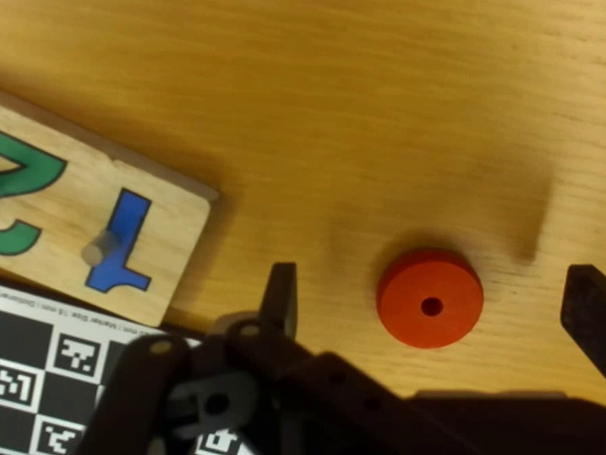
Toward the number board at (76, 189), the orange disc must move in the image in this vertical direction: up.
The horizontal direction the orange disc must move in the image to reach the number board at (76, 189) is left.
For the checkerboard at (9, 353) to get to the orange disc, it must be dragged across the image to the right.
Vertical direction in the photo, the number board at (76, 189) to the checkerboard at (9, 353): down.
